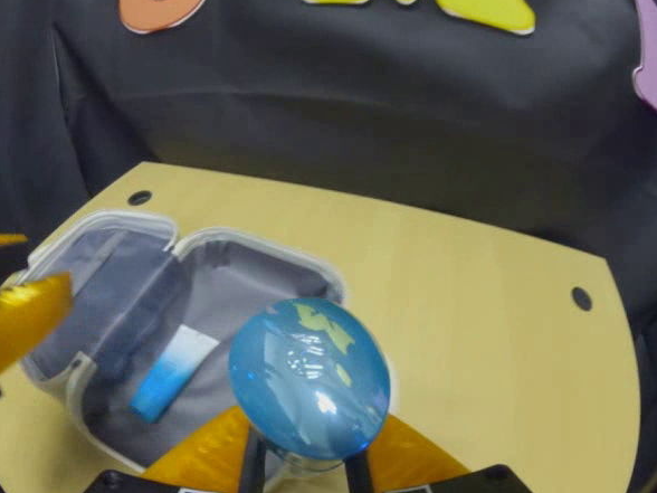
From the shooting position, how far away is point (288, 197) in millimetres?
644

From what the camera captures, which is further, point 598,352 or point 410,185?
point 410,185

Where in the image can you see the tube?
(174, 373)

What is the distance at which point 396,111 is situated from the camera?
56.2 cm

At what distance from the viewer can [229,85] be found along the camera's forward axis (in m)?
0.564

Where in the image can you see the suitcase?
(257,249)

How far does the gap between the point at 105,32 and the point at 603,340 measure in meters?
0.958

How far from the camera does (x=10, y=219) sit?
0.629m

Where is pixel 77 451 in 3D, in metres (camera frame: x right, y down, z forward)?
(-0.258, 0.240, 0.255)

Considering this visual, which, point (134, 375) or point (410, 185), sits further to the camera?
point (410, 185)

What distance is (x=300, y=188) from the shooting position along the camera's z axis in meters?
0.670

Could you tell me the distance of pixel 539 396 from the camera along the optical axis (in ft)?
1.107

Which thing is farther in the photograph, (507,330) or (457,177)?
(457,177)

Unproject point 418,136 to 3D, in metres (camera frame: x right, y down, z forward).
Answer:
(0.155, -0.212, 0.588)

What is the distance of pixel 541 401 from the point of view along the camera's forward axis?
0.331 metres

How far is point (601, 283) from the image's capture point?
487 millimetres

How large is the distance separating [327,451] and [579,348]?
0.469 meters

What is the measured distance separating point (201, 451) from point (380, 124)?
1.948 feet

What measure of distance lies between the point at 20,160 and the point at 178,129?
0.373 metres
